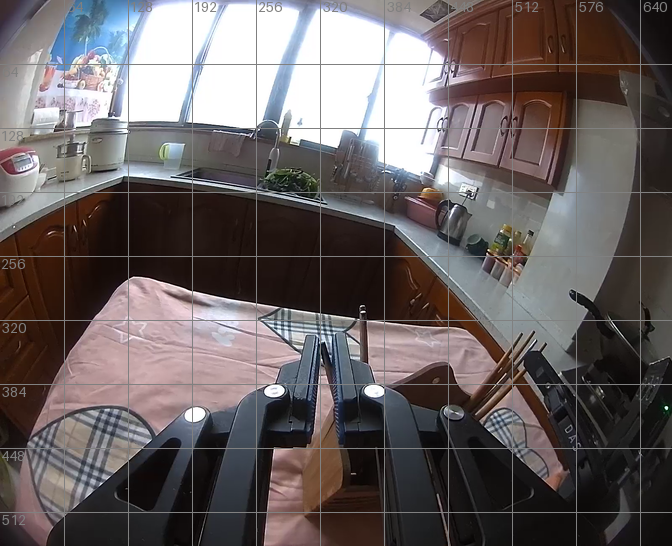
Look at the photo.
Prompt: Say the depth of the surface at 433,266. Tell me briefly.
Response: Looks like 875 mm.

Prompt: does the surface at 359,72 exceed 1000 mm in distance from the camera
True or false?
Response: True

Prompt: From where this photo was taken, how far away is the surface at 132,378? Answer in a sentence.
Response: The surface at 132,378 sits about 246 mm away.

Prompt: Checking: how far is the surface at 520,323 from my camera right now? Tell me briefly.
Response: Around 609 mm.

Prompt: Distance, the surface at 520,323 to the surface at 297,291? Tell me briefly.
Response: Best guess: 1038 mm.

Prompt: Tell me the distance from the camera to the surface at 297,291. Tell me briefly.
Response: 1345 mm from the camera.

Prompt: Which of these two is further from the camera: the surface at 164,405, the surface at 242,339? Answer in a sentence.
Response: The surface at 242,339 is farther.

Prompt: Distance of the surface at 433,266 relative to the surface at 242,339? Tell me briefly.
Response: About 728 mm apart.

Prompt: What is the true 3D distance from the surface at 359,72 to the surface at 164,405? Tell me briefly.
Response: roughly 2095 mm

